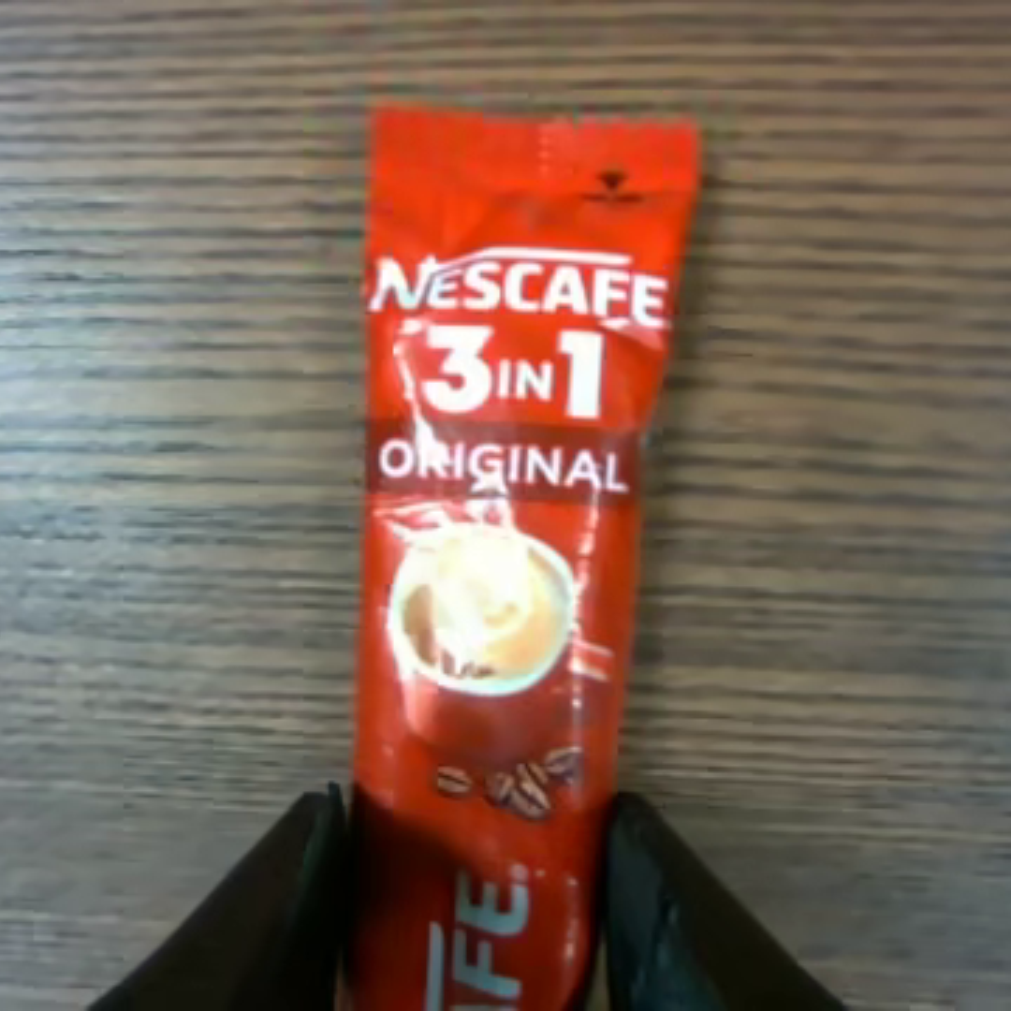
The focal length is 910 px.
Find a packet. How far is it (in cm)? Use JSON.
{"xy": [529, 212], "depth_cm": 8.8}
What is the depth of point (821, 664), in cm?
9.7
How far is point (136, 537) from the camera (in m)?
0.102
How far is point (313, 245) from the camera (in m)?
0.102
